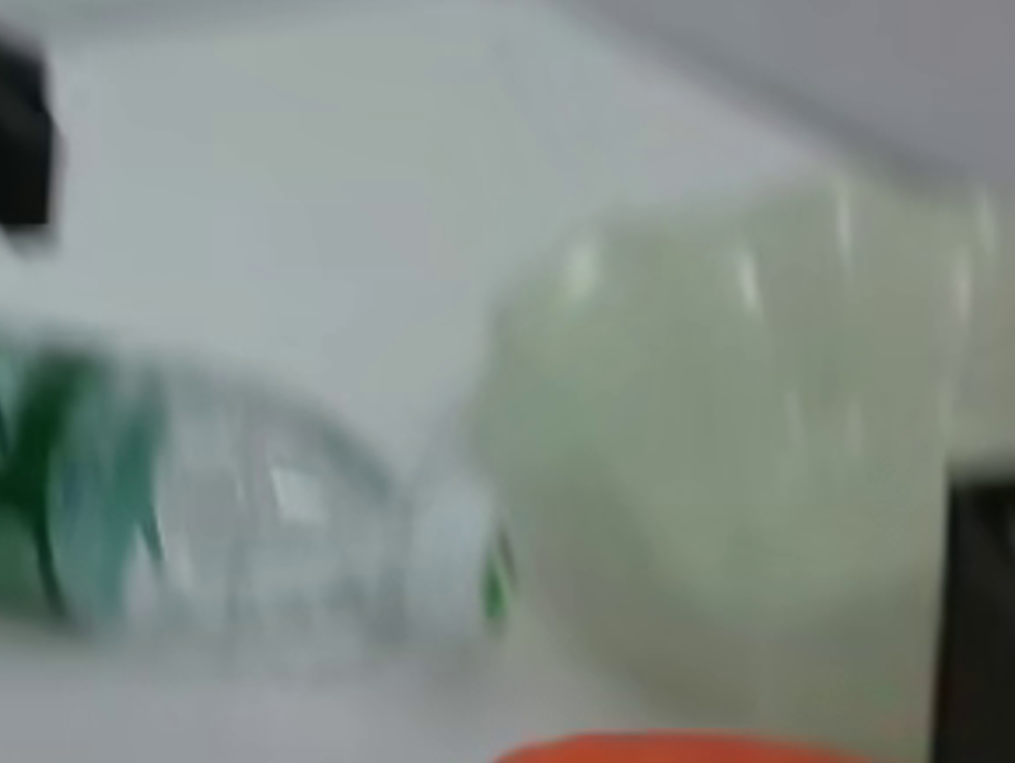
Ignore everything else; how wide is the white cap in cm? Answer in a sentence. I'd estimate 2.1 centimetres.
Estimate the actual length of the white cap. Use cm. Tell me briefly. Roughly 3.4 centimetres at its longest.
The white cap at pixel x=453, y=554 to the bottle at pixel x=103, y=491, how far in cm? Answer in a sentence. They're about 7.8 centimetres apart.
